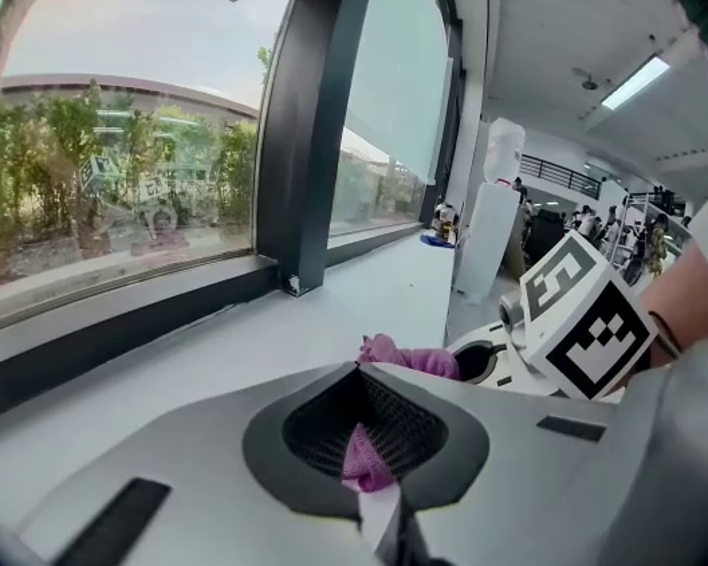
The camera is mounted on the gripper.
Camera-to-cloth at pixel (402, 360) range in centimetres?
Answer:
16.6cm, roughly.
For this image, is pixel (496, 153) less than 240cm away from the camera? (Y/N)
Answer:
Y
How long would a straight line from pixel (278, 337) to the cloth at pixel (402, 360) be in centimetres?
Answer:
That's roughly 16.5cm.
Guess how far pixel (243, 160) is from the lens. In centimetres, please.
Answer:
Around 28.5cm.
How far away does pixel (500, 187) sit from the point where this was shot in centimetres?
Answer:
Close to 109.5cm.
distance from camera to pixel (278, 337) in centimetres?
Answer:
About 25.4cm from the camera.
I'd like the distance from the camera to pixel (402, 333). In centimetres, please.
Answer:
31.4cm.
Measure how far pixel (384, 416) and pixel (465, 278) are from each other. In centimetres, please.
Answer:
approx 158.0cm
